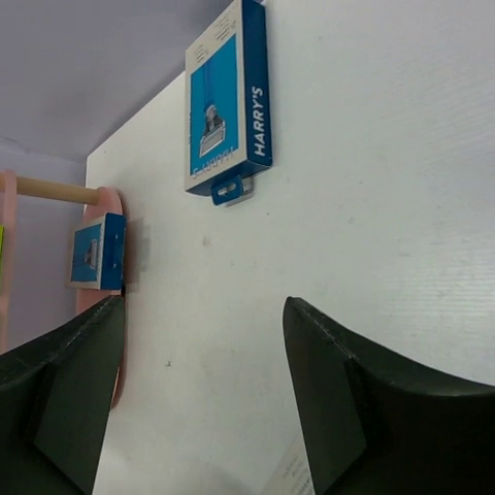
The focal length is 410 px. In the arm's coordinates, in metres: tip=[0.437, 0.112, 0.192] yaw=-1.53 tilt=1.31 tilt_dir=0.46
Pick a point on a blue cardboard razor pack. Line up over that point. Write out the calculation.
Blue cardboard razor pack: pixel (228, 129)
Spot straight below the gripper: (452, 312)
Error right in the picture ≈ -0.178 m
Error up in the picture ≈ 0.193 m
Picture right, in the arm's axes = (cos(yaw), sin(yaw)) = (cos(-1.53), sin(-1.53)) = (0.041, -0.999)
Picture up, in the arm's axes = (-sin(yaw), cos(yaw)) = (0.999, 0.041)
Move = error right × picture right + error up × picture up = -0.178 × (0.041, -0.999) + 0.193 × (0.999, 0.041) = (0.186, 0.186) m
Target = tip + move = (0.437, 0.112) + (0.186, 0.186) = (0.623, 0.298) m
Distance to move = √(0.186² + 0.186²) = 0.263 m
Lined up before moving (within 0.02 m)? 0.263 ≥ 0.02, so no
